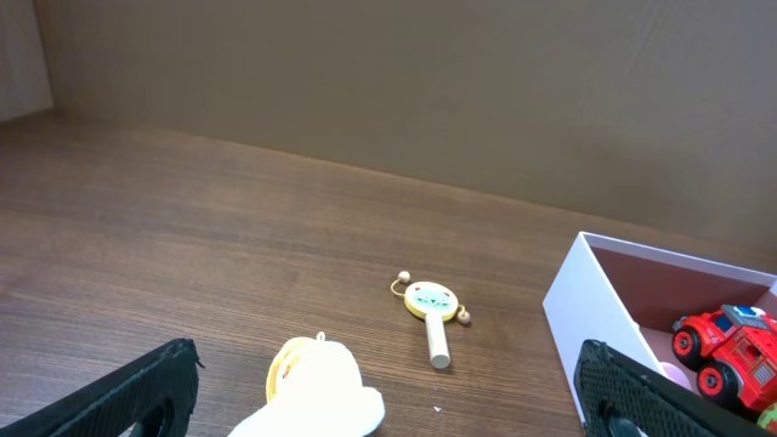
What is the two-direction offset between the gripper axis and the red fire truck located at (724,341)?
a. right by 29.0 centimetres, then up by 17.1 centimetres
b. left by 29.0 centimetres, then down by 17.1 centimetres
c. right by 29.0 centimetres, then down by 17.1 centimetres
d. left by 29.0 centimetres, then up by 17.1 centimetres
c. right by 29.0 centimetres, then down by 17.1 centimetres

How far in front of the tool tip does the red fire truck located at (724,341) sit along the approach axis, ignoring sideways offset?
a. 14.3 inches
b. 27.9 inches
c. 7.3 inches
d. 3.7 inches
c. 7.3 inches

